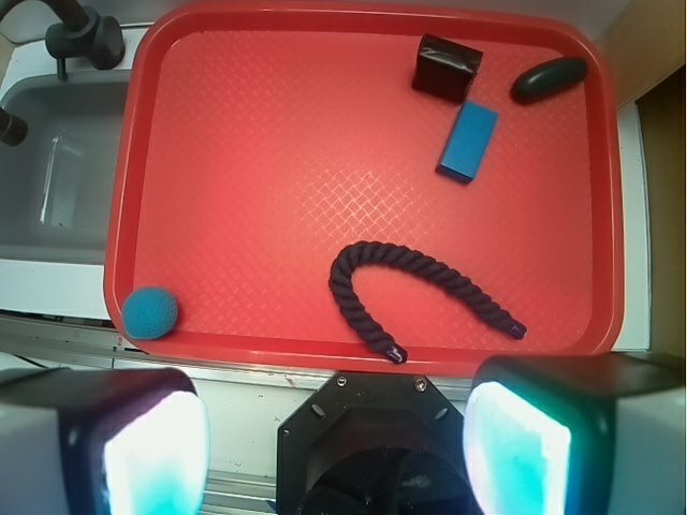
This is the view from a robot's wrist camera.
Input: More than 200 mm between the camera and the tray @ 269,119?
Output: yes
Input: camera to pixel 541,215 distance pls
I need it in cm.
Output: 30.5 cm
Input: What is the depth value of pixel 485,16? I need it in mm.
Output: 305 mm
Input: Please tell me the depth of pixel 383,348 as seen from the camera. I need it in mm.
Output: 279 mm
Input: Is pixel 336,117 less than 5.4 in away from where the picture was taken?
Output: no
